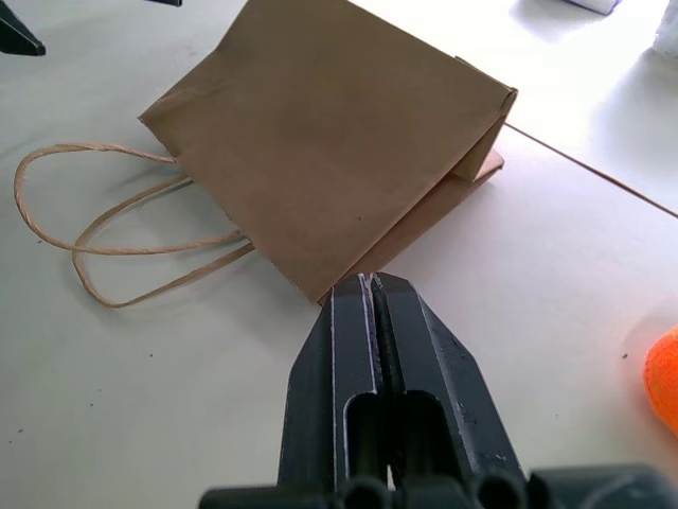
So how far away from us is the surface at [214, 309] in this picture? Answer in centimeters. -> 22.7 cm
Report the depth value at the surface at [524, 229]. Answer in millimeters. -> 253 mm
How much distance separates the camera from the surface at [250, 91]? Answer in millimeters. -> 272 mm
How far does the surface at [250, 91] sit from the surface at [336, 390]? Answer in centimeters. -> 25.1 cm
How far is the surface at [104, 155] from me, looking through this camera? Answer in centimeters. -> 29.5 cm
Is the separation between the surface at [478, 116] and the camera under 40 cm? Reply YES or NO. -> YES
